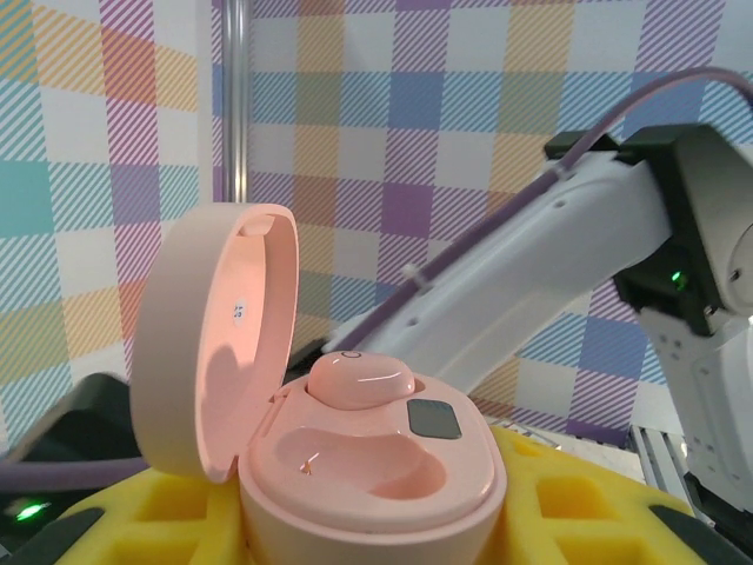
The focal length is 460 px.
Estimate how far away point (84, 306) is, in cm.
64.0
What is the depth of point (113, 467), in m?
0.18
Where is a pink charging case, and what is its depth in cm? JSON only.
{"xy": [344, 485], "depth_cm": 5.8}
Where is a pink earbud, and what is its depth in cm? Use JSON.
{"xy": [346, 379], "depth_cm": 8.3}
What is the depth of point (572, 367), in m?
0.73
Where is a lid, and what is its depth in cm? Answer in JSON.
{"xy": [233, 336], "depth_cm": 8.9}
